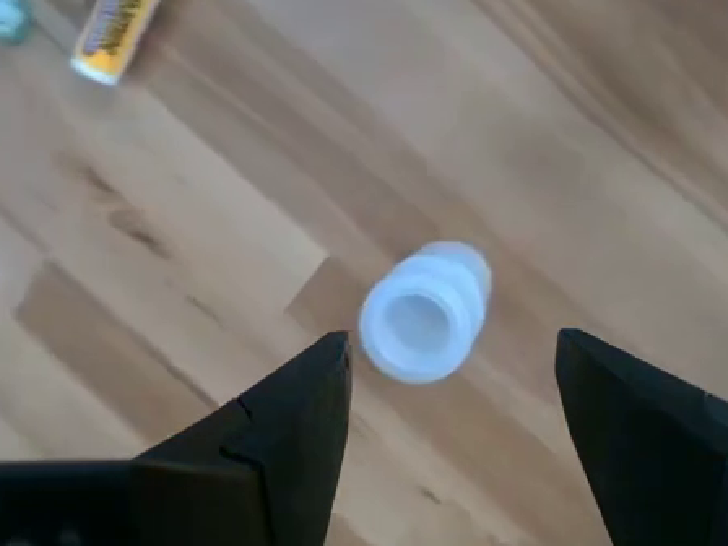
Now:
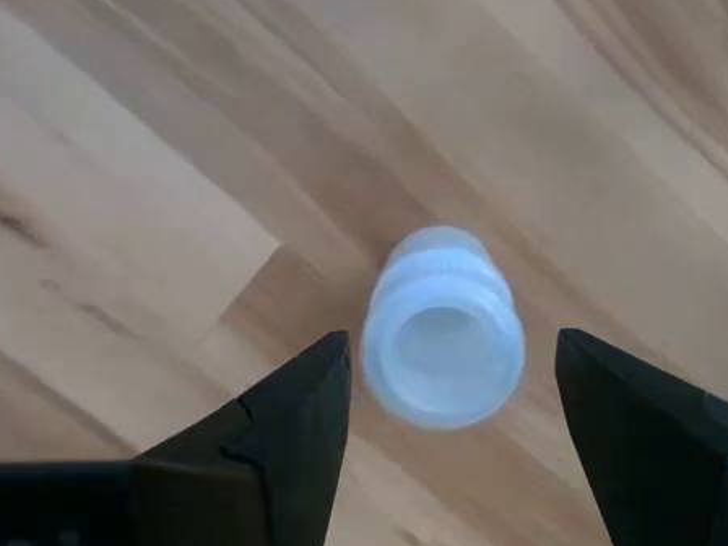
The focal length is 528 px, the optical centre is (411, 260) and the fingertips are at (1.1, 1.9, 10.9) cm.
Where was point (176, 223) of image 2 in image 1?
[255, 239]
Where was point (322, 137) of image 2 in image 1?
[361, 175]
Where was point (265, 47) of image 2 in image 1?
[319, 112]
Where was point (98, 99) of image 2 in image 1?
[205, 152]
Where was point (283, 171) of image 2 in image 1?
[331, 201]
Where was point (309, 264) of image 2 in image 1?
[350, 269]
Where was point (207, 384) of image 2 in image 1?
[269, 356]
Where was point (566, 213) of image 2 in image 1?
[552, 231]
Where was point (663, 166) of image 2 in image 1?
[635, 194]
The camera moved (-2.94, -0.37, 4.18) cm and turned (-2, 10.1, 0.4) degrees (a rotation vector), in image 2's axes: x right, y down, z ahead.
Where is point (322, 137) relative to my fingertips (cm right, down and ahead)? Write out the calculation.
Match in image 1: (361, 175)
Lens distortion: small
Without the rotation = (361, 175) rotated by (2, -10.1, -0.4) degrees = (263, 153)
Shift in x = 263 − 322 = -59 px
Pixels from centre = 263 − 411 = -148 px
Depth = (focal length × move right − pixels from centre × move ahead) / shift = (528 × (-2.94) − (-148) × 4.18) / (-59) = (-1552.32 − (-618.64)) / (-59) = -933.68 / (-59) = 15.8 cm
Right of the camera = (x − centre x) × depth / focal length = (322 − 411) × 15.8 / 528 = -2.7 cm
Down from the camera = (y − centre y) × depth / focal length = (137 − 260) × 15.8 / 528 = -3.7 cm
From the fingertips = (right, down, depth) − fingertips = (-2.7, -3.7, 15.8) − (1.1, 1.9, 10.9) = (-3.8, -5.6, 4.9) cm
If I closed now, would that point be between the fingertips? no
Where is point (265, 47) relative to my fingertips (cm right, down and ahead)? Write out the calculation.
Match in image 1: (319, 112)
Lens distortion: small
Without the rotation = (319, 112) rotated by (2, -10.1, -0.4) degrees = (216, 85)
Shift in x = 216 − 265 = -49 px
Pixels from centre = 216 − 411 = -195 px
Depth = (focal length × move right − pixels from centre × move ahead) / shift = (528 × (-2.94) − (-195) × 4.18) / (-49) = (-1552.32 − (-815.1)) / (-49) = -737.22 / (-49) = 15.0 cm
Right of the camera = (x − centre x) × depth / focal length = (265 − 411) × 15.0 / 528 = -4.1 cm
Down from the camera = (y − centre y) × depth / focal length = (47 − 260) × 15.0 / 528 = -6.1 cm
From the fingertips = (right, down, depth) − fingertips = (-4.1, -6.1, 15.0) − (1.1, 1.9, 10.9) = (-5.2, -8.0, 4.1) cm
If I closed now, would that point be between the fingertips? no
